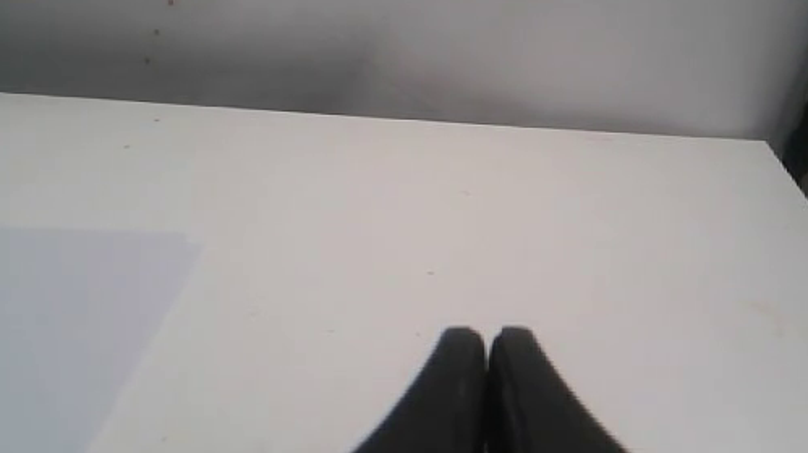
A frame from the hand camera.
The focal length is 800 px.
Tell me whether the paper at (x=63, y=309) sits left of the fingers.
yes

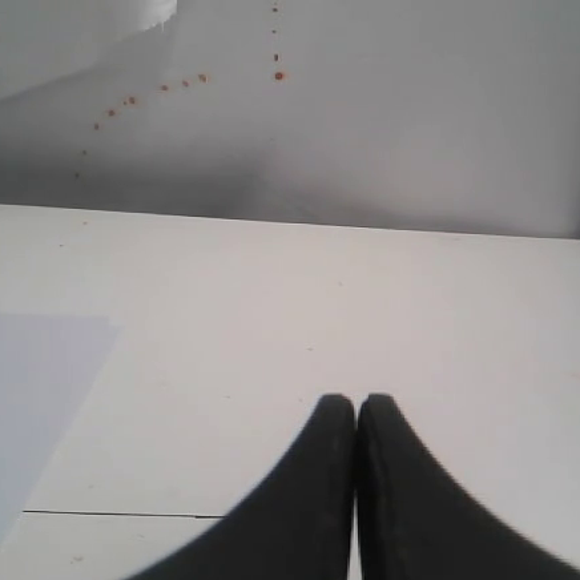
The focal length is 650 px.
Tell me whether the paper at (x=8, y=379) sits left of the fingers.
yes

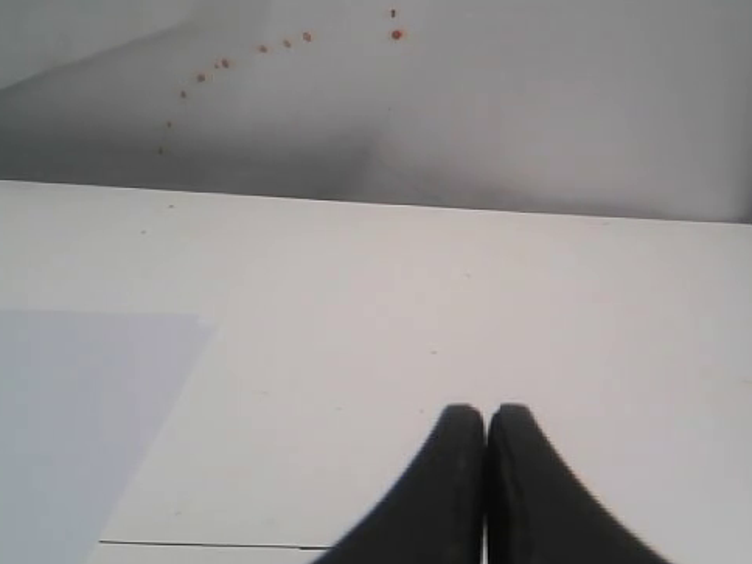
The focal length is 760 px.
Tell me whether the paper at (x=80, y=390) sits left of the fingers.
yes

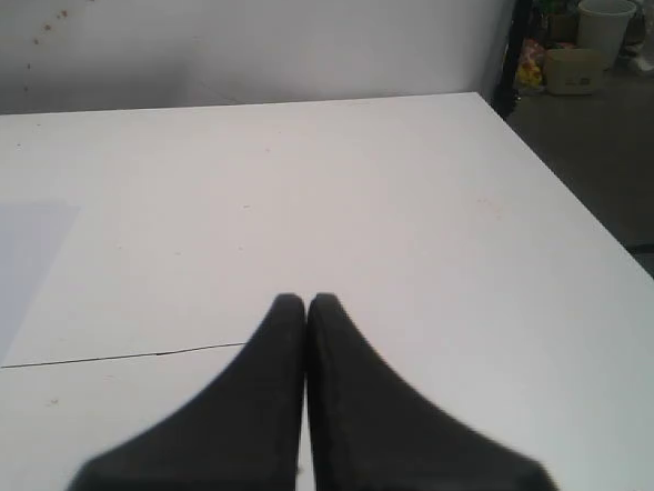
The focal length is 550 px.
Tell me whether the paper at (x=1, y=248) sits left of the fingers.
yes

